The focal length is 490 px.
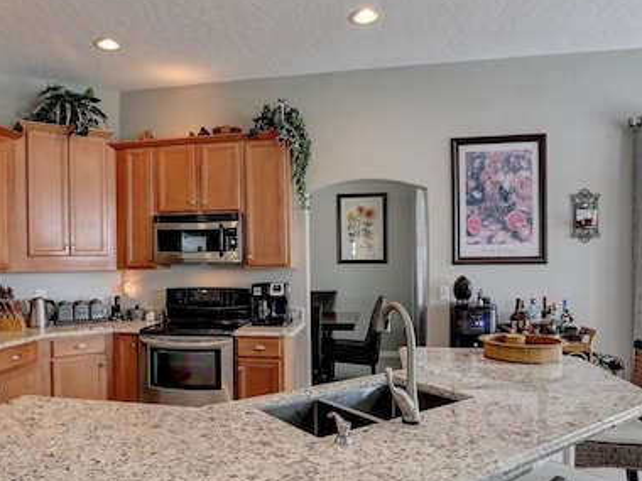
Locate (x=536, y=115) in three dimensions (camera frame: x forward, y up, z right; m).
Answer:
(4.13, 0.97, 1.66)

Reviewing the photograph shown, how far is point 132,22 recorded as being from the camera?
309 centimetres

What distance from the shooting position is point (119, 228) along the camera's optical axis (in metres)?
4.05

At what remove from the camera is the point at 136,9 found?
2922mm

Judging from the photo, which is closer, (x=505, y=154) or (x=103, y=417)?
(x=103, y=417)

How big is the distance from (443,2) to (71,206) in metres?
3.04

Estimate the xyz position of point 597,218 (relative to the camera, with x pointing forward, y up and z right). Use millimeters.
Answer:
(4059, 153, 2104)

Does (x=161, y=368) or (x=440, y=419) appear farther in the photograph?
(x=161, y=368)

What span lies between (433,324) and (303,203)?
148 cm

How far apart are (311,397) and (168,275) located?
2833 mm

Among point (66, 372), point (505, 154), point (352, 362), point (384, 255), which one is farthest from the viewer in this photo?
point (384, 255)

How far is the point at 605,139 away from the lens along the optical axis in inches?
162

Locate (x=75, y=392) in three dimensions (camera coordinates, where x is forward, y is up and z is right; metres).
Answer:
(3.45, -1.16, -1.87)

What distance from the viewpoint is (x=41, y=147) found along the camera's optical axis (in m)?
3.64

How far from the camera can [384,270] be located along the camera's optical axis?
6442 mm

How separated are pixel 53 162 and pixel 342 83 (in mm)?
2452

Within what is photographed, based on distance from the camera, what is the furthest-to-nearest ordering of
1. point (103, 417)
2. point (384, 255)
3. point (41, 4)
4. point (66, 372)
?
1. point (384, 255)
2. point (66, 372)
3. point (41, 4)
4. point (103, 417)

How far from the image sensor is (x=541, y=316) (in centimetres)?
395

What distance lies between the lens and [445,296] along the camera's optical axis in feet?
13.4

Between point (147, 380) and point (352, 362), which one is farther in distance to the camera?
point (352, 362)

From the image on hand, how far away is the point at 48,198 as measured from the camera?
11.9ft

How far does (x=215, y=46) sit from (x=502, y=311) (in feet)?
9.88

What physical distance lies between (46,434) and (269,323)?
2.66 metres
